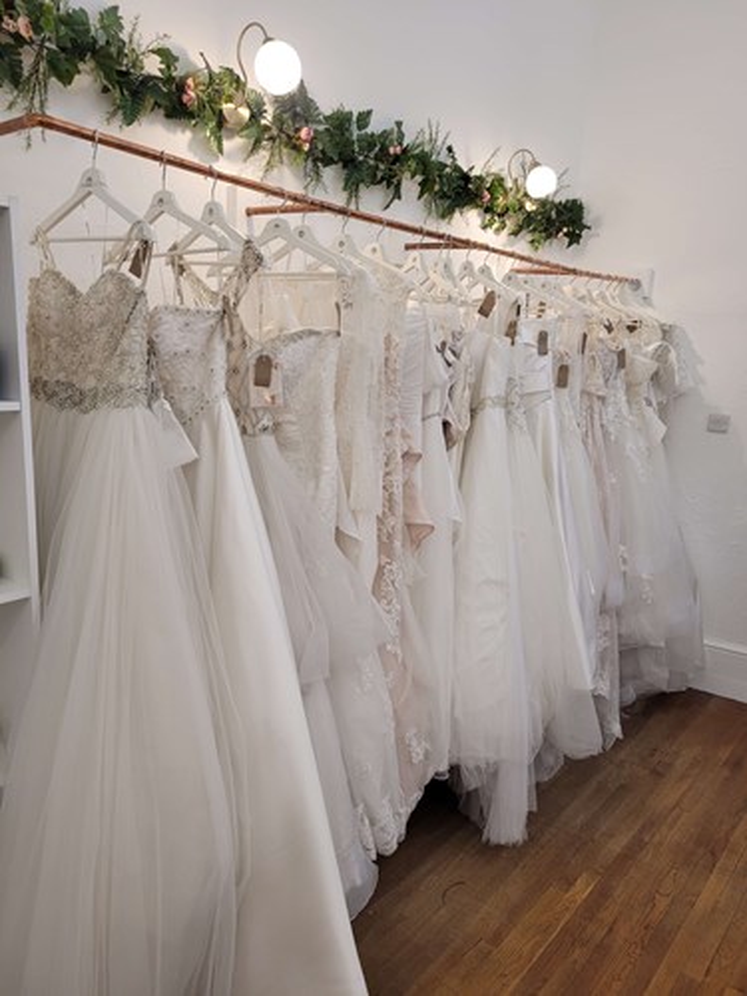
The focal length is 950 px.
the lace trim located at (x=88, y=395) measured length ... 1 foot
